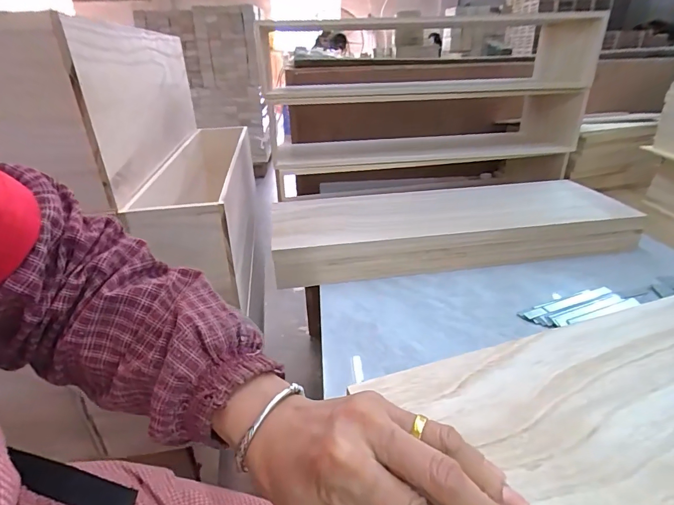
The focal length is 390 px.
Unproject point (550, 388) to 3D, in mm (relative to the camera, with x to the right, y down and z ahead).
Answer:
(142, 91, 262)

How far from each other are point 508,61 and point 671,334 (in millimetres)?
886

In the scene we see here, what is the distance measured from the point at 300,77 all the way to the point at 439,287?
0.692 m

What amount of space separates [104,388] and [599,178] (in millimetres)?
1025

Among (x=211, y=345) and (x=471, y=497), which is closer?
(x=471, y=497)

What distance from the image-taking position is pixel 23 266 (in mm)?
231

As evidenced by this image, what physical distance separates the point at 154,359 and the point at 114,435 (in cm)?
45.4

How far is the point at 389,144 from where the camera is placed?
2.893 feet

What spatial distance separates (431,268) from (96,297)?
0.477 metres

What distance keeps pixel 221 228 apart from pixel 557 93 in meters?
0.707

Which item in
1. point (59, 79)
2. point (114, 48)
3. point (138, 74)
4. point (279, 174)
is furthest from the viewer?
point (279, 174)

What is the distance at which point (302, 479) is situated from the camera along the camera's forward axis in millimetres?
186

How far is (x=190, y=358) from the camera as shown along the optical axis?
0.753 ft

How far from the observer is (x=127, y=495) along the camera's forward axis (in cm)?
36.7

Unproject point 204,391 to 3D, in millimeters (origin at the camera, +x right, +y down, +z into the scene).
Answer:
(-78, 82, 230)

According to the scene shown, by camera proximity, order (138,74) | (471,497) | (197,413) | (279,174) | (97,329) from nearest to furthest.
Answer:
(471,497), (197,413), (97,329), (138,74), (279,174)

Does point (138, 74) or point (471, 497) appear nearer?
point (471, 497)

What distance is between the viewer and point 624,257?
25.67 inches

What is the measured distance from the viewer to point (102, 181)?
17.28 inches

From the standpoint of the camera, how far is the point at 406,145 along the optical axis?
883 mm

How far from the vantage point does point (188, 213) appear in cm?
47.0

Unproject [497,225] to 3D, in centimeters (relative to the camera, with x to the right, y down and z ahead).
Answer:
(25.2, -4.3, 61.5)

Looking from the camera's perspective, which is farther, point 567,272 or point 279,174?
point 279,174
